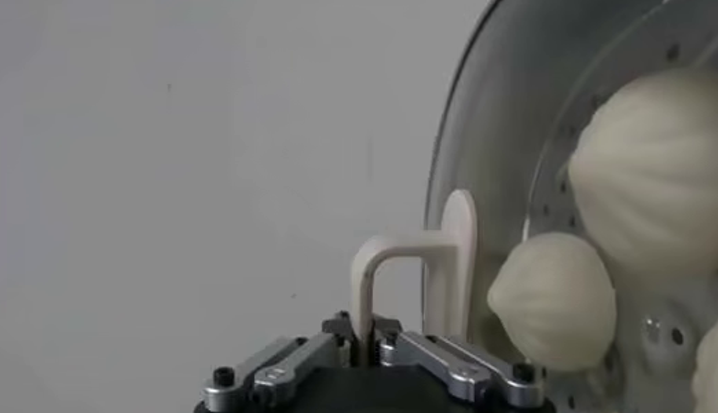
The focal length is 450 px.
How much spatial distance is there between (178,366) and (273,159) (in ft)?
0.855

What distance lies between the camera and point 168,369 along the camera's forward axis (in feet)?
1.641

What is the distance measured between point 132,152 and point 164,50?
113 millimetres

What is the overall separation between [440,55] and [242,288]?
0.334 metres

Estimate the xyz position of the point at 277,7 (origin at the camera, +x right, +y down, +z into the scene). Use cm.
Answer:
(-8.6, -20.7, 47.1)

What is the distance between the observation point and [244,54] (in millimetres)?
472

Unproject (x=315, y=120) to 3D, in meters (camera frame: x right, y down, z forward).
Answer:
(-0.047, -0.092, 0.487)

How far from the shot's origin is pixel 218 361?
0.504m

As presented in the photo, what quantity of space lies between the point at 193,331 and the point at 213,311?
0.108 ft

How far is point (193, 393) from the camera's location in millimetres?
505

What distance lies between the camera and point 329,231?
19.73 inches

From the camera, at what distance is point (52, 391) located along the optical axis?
495 millimetres

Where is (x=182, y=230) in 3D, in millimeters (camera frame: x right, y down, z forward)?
(-195, 27, 487)

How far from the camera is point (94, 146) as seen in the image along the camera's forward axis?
0.475m

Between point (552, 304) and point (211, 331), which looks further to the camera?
point (211, 331)

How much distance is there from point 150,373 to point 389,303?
28.6 cm

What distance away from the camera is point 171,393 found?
50.2cm

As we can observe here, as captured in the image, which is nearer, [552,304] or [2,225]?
[552,304]

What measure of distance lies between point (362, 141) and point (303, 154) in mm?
66

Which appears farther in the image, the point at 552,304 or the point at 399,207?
the point at 399,207

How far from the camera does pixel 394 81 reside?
0.492 meters
